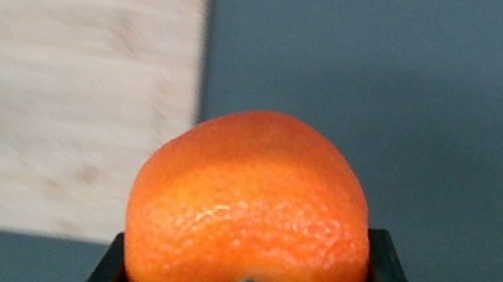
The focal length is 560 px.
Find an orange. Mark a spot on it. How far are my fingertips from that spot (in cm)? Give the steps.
Where the fingertips would meet: at (254, 280), depth ≈ 16.4 cm
Orange: at (248, 208), depth ≈ 12.4 cm
Ahead = object depth - fingertip depth = 12.4 - 16.4 = -4.0 cm
Right of the fingertips ≈ 0.1 cm
Down from the fingertips ≈ -3.2 cm
Distance = sqrt(ahead^2 + right^2 + down^2) = sqrt((-4.0)^2 + 0.1^2 + (-3.2)^2) = 5.1 cm
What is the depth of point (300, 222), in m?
0.12
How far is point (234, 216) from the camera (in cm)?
12.3
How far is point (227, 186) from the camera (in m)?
0.13
